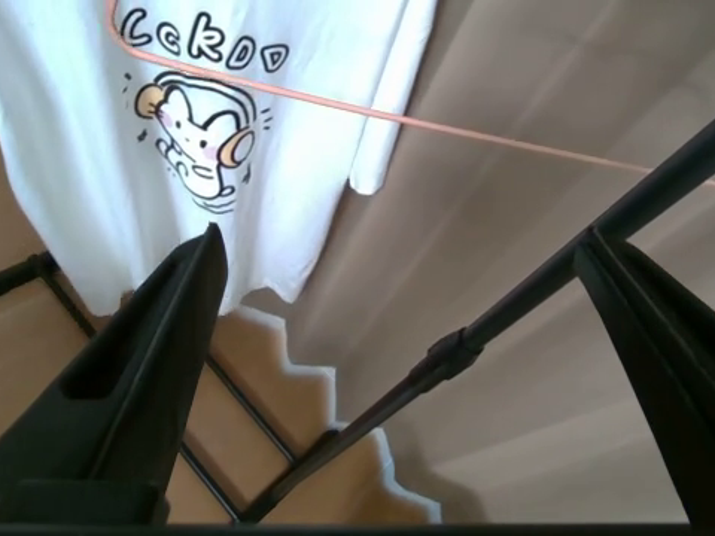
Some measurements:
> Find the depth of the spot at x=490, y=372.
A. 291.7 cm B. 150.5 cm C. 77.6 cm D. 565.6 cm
C. 77.6 cm
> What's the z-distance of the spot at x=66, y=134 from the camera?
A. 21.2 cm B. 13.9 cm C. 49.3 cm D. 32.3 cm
C. 49.3 cm
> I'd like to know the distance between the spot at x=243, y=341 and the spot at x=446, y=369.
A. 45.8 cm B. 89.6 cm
B. 89.6 cm
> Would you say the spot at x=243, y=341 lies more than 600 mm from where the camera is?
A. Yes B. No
A. Yes
